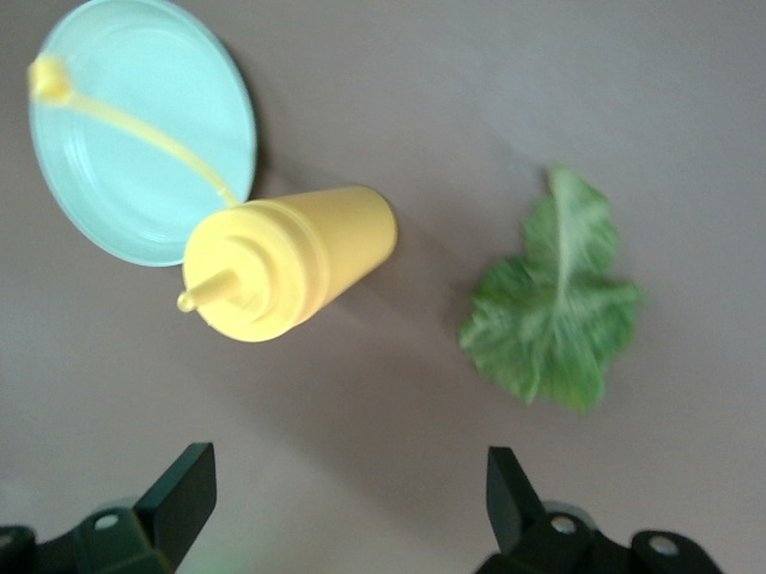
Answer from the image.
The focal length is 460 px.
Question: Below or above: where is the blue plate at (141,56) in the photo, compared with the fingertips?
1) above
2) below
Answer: 1)

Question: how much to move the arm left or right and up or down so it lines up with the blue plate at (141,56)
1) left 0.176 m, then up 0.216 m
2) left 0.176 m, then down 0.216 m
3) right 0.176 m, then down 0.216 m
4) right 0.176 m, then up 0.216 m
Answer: 1)

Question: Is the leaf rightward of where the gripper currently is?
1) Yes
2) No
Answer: 1)

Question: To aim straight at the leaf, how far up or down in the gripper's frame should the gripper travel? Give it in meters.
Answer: Up 0.017 m

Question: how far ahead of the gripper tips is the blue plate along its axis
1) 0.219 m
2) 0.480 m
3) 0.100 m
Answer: 1)

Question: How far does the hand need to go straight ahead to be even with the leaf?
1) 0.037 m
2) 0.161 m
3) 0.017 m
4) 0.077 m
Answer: 2)

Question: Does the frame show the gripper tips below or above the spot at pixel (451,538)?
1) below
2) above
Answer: 2)

